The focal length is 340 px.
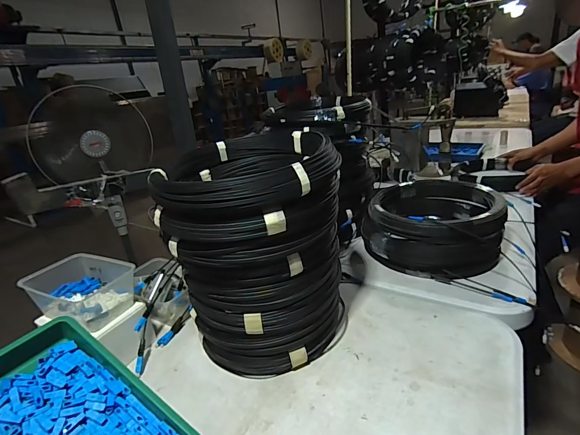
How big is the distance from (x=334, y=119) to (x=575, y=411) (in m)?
1.328

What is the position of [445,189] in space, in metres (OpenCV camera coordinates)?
(0.409, -0.073, 0.895)

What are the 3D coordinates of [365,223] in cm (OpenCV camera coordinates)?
(18.6, 1.5, 83.0)

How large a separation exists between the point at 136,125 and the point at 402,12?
4.910 ft

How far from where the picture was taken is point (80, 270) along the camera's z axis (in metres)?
0.658

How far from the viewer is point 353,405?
477 mm

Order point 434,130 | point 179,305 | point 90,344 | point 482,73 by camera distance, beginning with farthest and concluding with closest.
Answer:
point 482,73, point 434,130, point 179,305, point 90,344

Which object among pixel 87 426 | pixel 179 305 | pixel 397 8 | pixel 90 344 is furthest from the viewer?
pixel 397 8

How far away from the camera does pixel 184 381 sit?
1.799ft

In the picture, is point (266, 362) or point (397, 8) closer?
point (266, 362)

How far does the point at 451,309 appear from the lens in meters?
0.628

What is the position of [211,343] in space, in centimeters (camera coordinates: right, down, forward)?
(-12.9, 20.7, 55.7)

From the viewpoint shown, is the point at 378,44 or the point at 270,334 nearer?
the point at 270,334

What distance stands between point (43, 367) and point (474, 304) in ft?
2.339

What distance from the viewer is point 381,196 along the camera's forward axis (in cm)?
86.6

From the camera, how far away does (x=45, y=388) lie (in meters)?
0.442

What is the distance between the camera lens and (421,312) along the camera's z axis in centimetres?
63.0

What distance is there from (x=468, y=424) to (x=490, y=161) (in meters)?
1.185

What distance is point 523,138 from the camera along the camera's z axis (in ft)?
5.648

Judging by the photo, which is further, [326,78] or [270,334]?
[326,78]

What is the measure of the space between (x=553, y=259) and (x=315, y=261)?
1.345 meters

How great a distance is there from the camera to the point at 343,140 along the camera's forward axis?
31.70 inches

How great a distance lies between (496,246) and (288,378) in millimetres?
490
